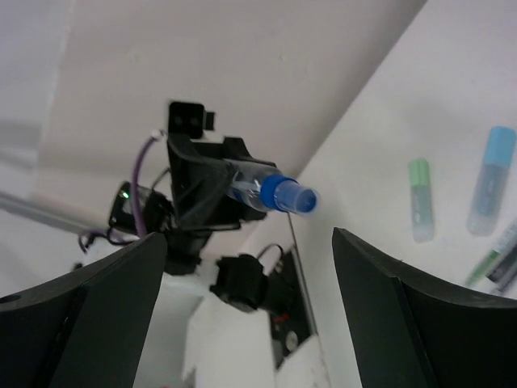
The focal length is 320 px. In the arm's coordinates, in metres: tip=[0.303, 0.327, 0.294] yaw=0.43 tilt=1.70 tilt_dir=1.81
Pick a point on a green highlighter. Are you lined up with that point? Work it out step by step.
Green highlighter: at (422, 220)
Going straight down, the gripper lands: right of the image
Error right in the image ≈ -0.019 m
Error up in the image ≈ 0.187 m
Image right, in the arm's axes = (cos(yaw), sin(yaw)) = (cos(0.43), sin(0.43)) = (0.909, 0.417)
Image up, in the arm's axes = (-sin(yaw), cos(yaw)) = (-0.417, 0.909)
Move = error right × image right + error up × image up = -0.019 × (0.909, 0.417) + 0.187 × (-0.417, 0.909) = (-0.095, 0.162) m
New position = tip + move = (0.303, 0.327) + (-0.095, 0.162) = (0.208, 0.489) m
Distance to move = √((-0.095)² + 0.162²) = 0.188 m
Lined up (within 0.02 m)? 0.188 ≥ 0.02, so no
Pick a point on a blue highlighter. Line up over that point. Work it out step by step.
Blue highlighter: at (493, 177)
Going straight down, the gripper lands: right of the image
Error right in the image ≈ 0.069 m (measured in the arm's xy plane; from this camera angle, the point appears left of the landing spot)
Error up in the image ≈ 0.165 m
Image right, in the arm's axes = (cos(yaw), sin(yaw)) = (cos(0.43), sin(0.43)) = (0.909, 0.417)
Image up, in the arm's axes = (-sin(yaw), cos(yaw)) = (-0.417, 0.909)
Move = error right × image right + error up × image up = 0.069 × (0.909, 0.417) + 0.165 × (-0.417, 0.909) = (-0.006, 0.179) m
New position = tip + move = (0.303, 0.327) + (-0.006, 0.179) = (0.297, 0.506) m
Distance to move = √((-0.006)² + 0.179²) = 0.179 m
Lined up already (within 0.02 m)? 0.179 ≥ 0.02, so no
